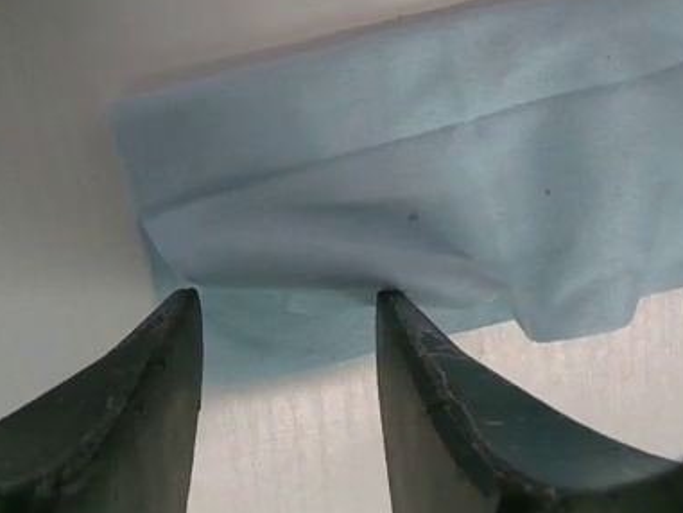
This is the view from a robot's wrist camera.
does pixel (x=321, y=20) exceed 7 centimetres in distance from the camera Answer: yes
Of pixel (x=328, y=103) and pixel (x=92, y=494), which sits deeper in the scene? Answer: pixel (x=328, y=103)
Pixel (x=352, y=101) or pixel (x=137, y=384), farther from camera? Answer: pixel (x=352, y=101)
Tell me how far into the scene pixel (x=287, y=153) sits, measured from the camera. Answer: approximately 15.2 centimetres
